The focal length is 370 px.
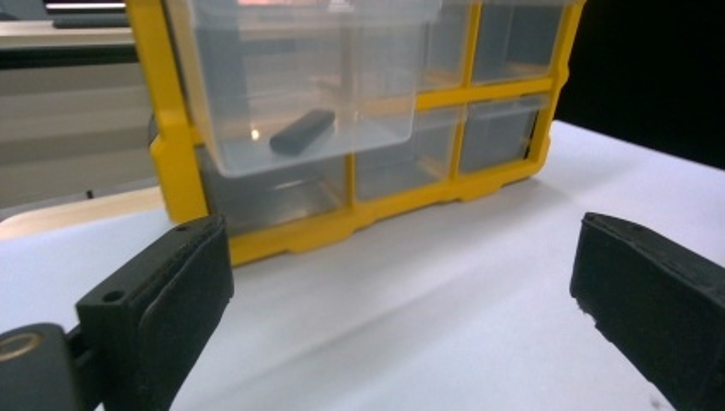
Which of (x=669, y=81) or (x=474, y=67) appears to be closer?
(x=474, y=67)

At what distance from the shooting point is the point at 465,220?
37.2 cm

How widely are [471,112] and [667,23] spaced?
89.2 cm

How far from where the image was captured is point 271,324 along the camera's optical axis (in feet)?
0.83

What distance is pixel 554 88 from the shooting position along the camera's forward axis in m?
0.40

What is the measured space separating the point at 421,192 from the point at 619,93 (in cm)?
94.3

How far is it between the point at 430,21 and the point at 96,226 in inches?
13.43

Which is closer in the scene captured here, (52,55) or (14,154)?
(52,55)

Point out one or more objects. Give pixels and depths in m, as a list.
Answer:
- small black bar (301,131): 0.198 m

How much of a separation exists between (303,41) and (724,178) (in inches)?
22.23

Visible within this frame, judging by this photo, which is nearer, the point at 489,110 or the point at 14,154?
the point at 489,110

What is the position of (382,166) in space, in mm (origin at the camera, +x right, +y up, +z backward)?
(18, 36, -342)

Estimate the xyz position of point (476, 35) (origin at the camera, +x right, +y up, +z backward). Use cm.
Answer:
(9.9, 14.9, -32.2)

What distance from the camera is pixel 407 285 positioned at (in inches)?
11.44

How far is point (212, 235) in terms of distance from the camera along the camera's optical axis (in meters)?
0.08

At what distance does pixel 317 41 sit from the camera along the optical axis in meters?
0.18

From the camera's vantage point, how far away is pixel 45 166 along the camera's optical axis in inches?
44.30

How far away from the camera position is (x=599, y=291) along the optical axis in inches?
3.30
